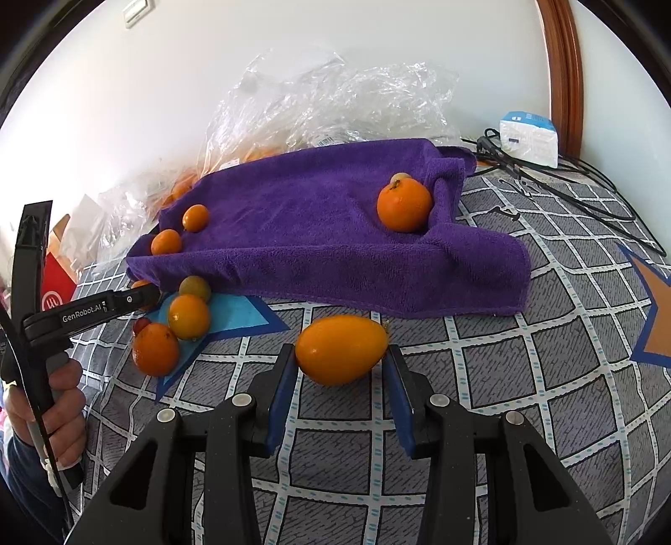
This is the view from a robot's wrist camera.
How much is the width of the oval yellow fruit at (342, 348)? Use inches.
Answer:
About 1.6 inches across.
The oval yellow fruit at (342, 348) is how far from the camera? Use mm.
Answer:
That's 102 millimeters.
